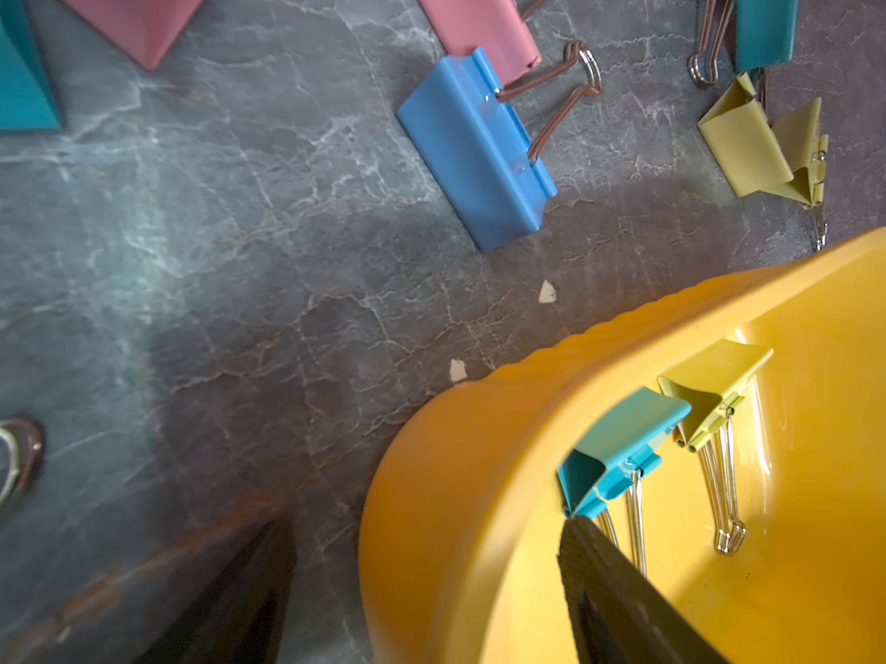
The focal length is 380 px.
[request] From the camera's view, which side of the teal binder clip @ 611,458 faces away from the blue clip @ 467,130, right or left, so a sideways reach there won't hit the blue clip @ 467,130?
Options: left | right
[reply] right
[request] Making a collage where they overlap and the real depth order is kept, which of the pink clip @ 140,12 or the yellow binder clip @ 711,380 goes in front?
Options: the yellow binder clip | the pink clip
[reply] the pink clip
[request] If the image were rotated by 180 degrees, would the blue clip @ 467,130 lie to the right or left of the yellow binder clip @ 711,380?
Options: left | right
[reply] right
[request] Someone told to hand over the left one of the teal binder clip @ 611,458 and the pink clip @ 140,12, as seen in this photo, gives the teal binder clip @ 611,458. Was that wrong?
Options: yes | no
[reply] yes
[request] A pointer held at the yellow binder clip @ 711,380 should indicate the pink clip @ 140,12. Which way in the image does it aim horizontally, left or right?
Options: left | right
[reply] left
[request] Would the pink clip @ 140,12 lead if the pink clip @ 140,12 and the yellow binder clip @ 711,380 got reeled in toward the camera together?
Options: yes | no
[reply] yes
